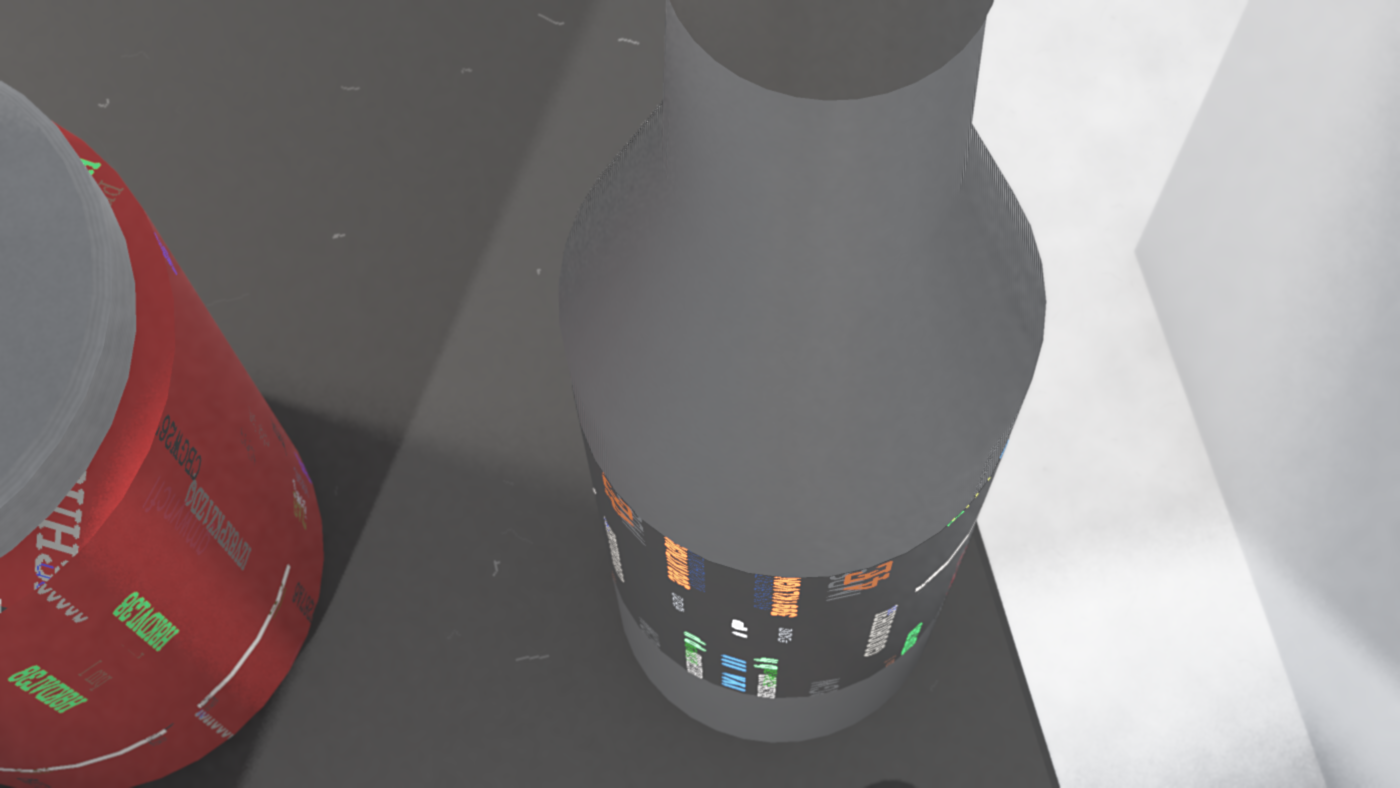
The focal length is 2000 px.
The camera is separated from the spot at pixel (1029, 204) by 1300 millimetres.
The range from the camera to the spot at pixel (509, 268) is 398 millimetres.
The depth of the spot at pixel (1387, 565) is 999 millimetres.
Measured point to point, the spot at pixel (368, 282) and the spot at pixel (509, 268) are 28 millimetres apart.
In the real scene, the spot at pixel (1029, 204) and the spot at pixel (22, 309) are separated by 1096 millimetres, point to point.
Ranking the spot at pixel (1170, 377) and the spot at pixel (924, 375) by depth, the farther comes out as the spot at pixel (1170, 377).
